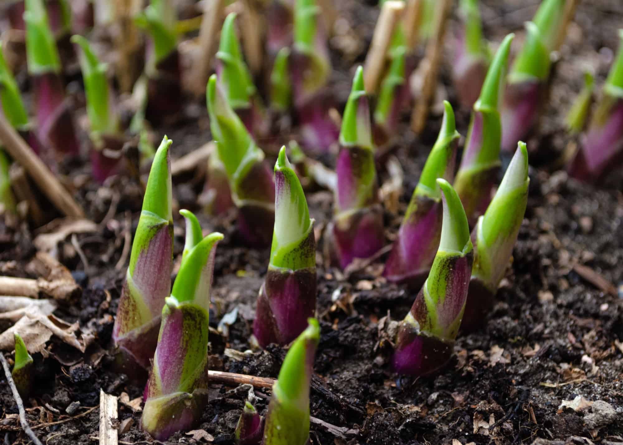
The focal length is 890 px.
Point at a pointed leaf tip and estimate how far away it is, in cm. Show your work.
Position in the image: (494, 77)
Endpoints: (483, 110), (511, 33)
Size in the image = √((511 - 483)² + (110 - 33)²) = 82 px
Actual size ≈ 3.2 cm
Depth = focal length · actual size / size in the image = 890 · 3.2 / 82 = 34.7 cm
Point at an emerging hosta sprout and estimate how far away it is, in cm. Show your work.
Position in the image: (148, 268)
Endpoints: (129, 367), (167, 137)
Size in the image = √((167 - 129)² + (367 - 137)²) = 233 px
Actual size ≈ 8.1 cm
Depth = focal length · actual size / size in the image = 890 · 8.1 / 233 = 30.9 cm
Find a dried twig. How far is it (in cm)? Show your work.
Position in the image: (239, 379)
Endpoints: (207, 375), (276, 380)
Size in the image = √((276 - 207)² + (380 - 375)²) = 69 px
Actual size ≈ 2.4 cm
Depth = focal length · actual size / size in the image = 890 · 2.4 / 69 = 31.0 cm
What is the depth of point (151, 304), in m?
0.314
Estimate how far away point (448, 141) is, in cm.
32.8
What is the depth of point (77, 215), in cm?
41.5
